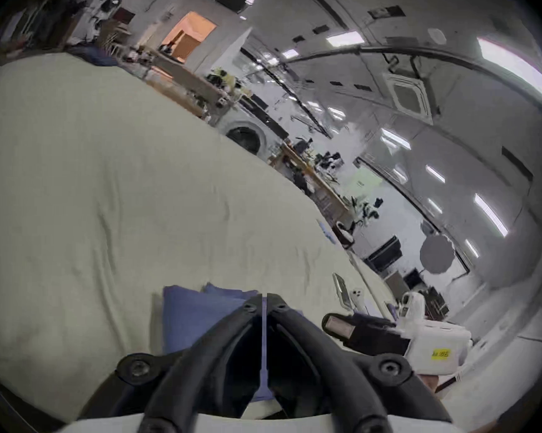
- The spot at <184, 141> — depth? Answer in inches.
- 19.7 in
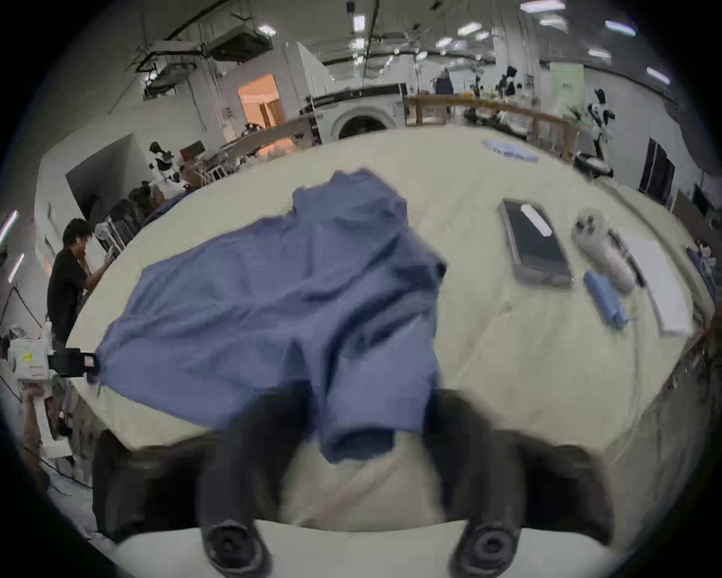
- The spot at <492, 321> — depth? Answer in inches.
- 6.6 in
